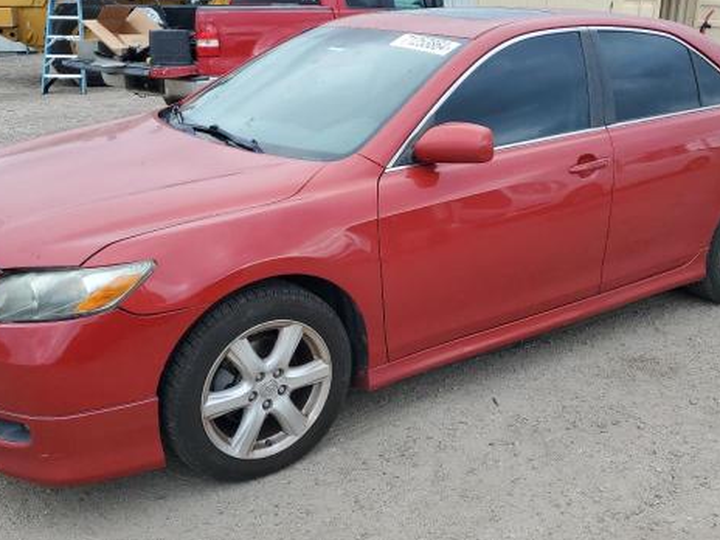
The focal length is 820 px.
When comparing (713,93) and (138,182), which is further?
(713,93)

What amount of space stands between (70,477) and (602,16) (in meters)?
3.06

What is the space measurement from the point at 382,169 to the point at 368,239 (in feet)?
0.90

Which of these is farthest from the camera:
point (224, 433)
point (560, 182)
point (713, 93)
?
point (713, 93)

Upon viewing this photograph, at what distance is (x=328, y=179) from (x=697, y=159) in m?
2.04

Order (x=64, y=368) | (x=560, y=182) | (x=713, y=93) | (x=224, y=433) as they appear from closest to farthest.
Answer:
(x=64, y=368) < (x=224, y=433) < (x=560, y=182) < (x=713, y=93)

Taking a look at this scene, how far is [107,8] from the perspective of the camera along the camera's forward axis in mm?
12816

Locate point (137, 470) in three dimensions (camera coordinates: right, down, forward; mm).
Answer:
(-721, 650, 2654)

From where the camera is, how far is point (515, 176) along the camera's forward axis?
3.30 metres

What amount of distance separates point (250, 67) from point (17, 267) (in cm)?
190

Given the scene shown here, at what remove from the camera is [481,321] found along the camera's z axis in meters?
3.39

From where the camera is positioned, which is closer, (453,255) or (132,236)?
(132,236)

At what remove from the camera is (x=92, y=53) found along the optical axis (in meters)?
12.4

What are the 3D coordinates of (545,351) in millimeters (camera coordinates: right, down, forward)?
(889, 390, 3936)

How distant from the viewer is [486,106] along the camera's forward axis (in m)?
3.32

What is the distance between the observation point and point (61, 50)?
1387cm

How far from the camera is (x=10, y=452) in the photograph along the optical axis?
2.53m

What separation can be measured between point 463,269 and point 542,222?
1.47ft

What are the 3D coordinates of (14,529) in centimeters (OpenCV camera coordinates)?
(-112, 85, 267)

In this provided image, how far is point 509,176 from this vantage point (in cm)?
328

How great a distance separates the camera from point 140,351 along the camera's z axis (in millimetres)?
2507

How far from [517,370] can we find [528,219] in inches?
30.4

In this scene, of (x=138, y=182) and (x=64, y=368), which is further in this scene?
(x=138, y=182)
